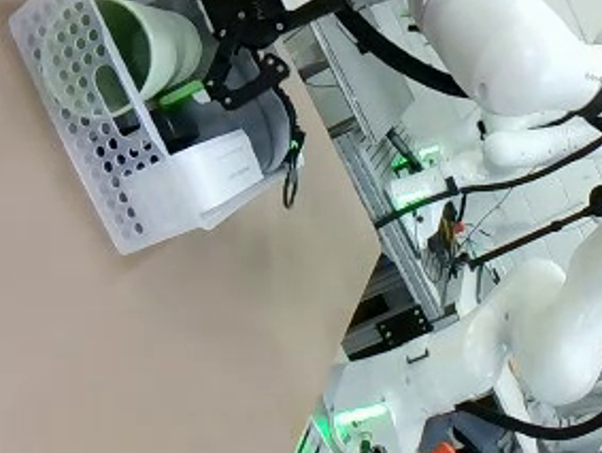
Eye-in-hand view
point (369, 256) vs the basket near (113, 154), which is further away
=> Point (369, 256).
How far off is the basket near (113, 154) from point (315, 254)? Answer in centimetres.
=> 43.4 centimetres.
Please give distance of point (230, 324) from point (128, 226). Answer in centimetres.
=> 15.8 centimetres.
